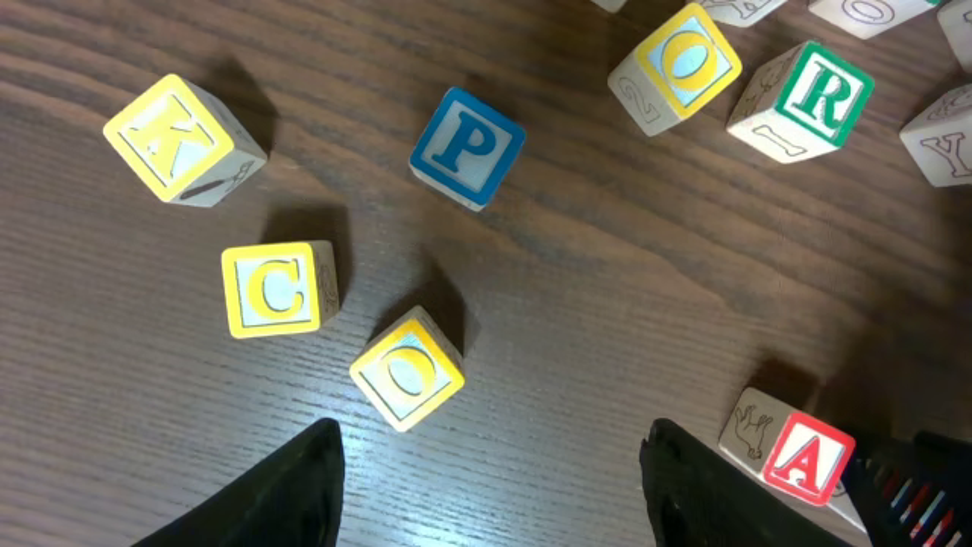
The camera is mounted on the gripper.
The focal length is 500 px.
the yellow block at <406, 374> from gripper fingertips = 7.7 cm
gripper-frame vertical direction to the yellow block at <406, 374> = down
